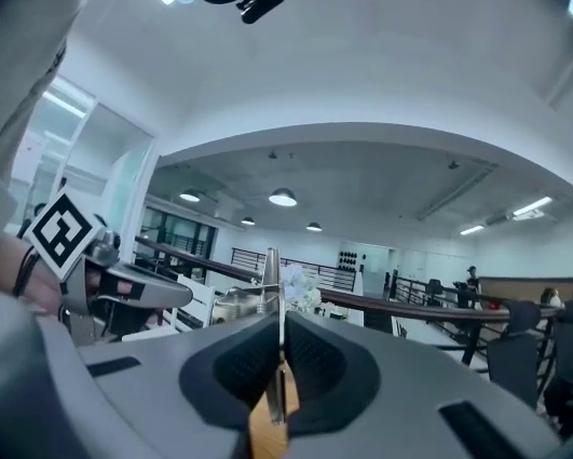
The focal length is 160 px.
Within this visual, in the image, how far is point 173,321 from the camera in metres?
0.965

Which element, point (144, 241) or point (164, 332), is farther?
point (144, 241)

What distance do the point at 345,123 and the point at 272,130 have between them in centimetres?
58.1

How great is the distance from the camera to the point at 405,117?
2.813ft

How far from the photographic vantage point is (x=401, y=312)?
0.722m

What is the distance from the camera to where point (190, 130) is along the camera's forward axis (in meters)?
1.701

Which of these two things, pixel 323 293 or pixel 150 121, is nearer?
pixel 323 293

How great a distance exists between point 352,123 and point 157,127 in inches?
94.38

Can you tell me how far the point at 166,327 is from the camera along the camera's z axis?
91.7 cm

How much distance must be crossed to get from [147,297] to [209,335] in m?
0.128

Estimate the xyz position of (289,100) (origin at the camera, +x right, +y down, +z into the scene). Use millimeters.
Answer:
(32, -1151, 1231)

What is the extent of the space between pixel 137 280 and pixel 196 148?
6.376 feet

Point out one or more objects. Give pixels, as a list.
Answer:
- clip [273, 285]

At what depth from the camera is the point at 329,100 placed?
3.576ft

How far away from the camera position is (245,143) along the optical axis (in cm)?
141.8

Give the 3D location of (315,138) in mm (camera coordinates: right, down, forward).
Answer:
(240, -742, 1217)

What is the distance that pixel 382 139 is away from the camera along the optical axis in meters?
1.034

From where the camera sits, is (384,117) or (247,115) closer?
(384,117)
